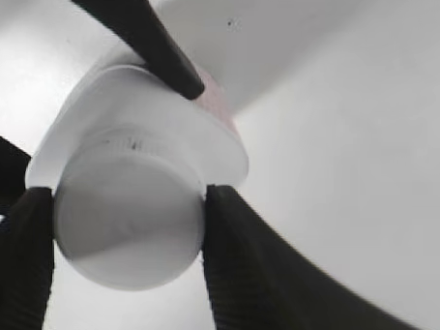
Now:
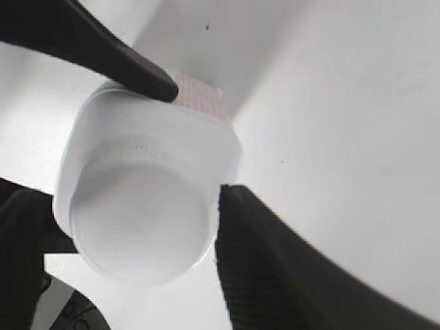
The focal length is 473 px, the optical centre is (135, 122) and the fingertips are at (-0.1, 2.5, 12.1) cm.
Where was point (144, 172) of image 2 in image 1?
[145, 169]
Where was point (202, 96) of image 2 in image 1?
[217, 99]
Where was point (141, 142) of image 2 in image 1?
[151, 136]
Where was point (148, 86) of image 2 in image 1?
[172, 78]
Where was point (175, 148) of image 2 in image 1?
[185, 150]
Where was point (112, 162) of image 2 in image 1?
[114, 150]
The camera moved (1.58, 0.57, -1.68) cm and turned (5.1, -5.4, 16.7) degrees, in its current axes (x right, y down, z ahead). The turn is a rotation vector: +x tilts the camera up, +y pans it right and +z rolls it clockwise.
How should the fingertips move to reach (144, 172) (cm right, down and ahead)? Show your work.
In image 1: (145, 169)
Lens distortion: small
Without the rotation = (145, 169) rotated by (-5.1, 5.4, -16.7) degrees = (209, 200)
Disparity in x = 209 − 144 = 65 px
Pixels from centre = 209 − 135 = 74 px
Depth = (focal length × move right − pixels from centre × move ahead) / disparity = (473 × 1.58 − 74 × (-1.68)) / 65 = (747.34 − (-124.32)) / 65 = 871.66 / 65 = 13.4 cm
Right of the camera = (x − centre x) × depth / focal length = (144 − 135) × 13.4 / 473 = 0.3 cm
Down from the camera = (y − centre y) × depth / focal length = (172 − 122) × 13.4 / 473 = 1.4 cm
Offset = (right, down, depth) − fingertips = (0.3, 1.4, 13.4) − (-0.1, 2.5, 12.1) = (0.4, -1.1, 1.3) cm
If I closed now, would that point be between the fingertips? no
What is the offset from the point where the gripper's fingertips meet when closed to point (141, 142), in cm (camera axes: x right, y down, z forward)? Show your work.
In image 1: (151, 136)
Lens distortion: small
Without the rotation = (151, 136) rotated by (-5.1, 5.4, -16.7) degrees = (205, 166)
Disparity in x = 205 − 141 = 64 px
Pixels from centre = 205 − 135 = 70 px
Depth = (focal length × move right − pixels from centre × move ahead) / disparity = (473 × 1.58 − 70 × (-1.68)) / 64 = (747.34 − (-117.6)) / 64 = 864.94 / 64 = 13.5 cm
Right of the camera = (x − centre x) × depth / focal length = (141 − 135) × 13.5 / 473 = 0.2 cm
Down from the camera = (y − centre y) × depth / focal length = (142 − 122) × 13.5 / 473 = 0.6 cm
Offset = (right, down, depth) − fingertips = (0.2, 0.6, 13.5) − (-0.1, 2.5, 12.1) = (0.3, -1.9, 1.4) cm
If I closed now, would that point be between the fingertips? no
